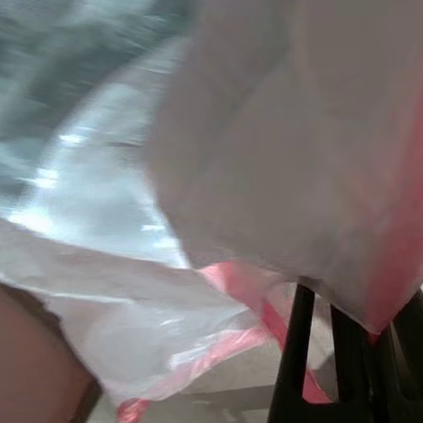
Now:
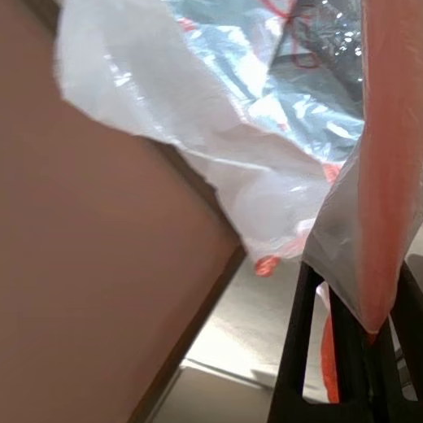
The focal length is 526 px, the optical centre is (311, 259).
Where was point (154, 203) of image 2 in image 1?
out of view
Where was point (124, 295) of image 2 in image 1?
out of view
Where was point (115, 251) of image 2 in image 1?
out of view
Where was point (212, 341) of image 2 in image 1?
out of view
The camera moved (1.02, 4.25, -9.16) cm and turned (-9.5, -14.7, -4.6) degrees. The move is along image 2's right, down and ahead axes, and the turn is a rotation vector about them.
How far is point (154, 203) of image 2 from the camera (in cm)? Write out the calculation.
Match in image 1: out of view, so can't triangulate
Depth: about 75.2 cm
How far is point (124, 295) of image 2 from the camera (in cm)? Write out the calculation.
Match in image 1: out of view, so can't triangulate
Depth: about 71.1 cm
